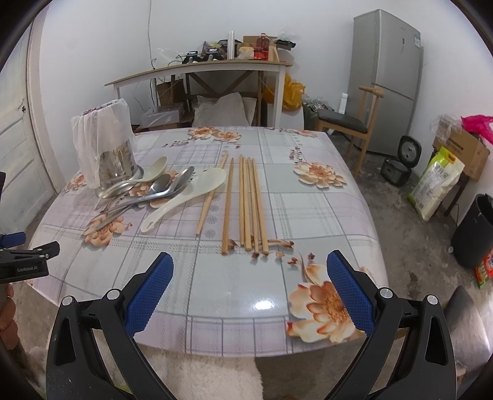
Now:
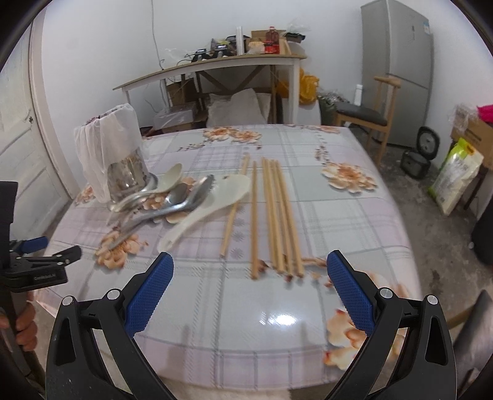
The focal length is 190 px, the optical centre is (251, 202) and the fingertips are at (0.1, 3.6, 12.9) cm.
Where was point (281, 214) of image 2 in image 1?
[251, 203]
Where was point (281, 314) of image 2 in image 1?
[246, 285]
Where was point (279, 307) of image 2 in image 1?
[245, 280]
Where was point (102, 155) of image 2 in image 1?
[97, 144]
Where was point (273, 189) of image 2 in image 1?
[247, 182]
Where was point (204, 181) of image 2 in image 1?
[185, 172]
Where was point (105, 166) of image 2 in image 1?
[98, 154]
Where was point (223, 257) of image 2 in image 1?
[198, 236]
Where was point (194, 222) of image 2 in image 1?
[174, 207]
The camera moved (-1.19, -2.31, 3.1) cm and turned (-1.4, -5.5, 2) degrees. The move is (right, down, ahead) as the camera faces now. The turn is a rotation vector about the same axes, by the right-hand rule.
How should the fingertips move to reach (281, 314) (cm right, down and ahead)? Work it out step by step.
Match in image 1: (246, 285)
Lens distortion: too large to triangulate
Estimated depth ≈ 15.2 cm
Right of the camera ≈ 2.7 cm
Down from the camera ≈ 10.3 cm
Offset = (right, down, depth) − fingertips = (2.7, 10.3, 15.2) − (0.1, 3.6, 12.9) = (2.6, 6.7, 2.3) cm
Between the fingers? no
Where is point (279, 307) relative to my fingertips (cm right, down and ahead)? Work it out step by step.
Match in image 1: (245, 280)
Lens distortion: too large to triangulate
Estimated depth ≈ 15.8 cm
Right of the camera ≈ 2.6 cm
Down from the camera ≈ 9.9 cm
Offset = (right, down, depth) − fingertips = (2.6, 9.9, 15.8) − (0.1, 3.6, 12.9) = (2.5, 6.3, 2.9) cm
Between the fingers? no
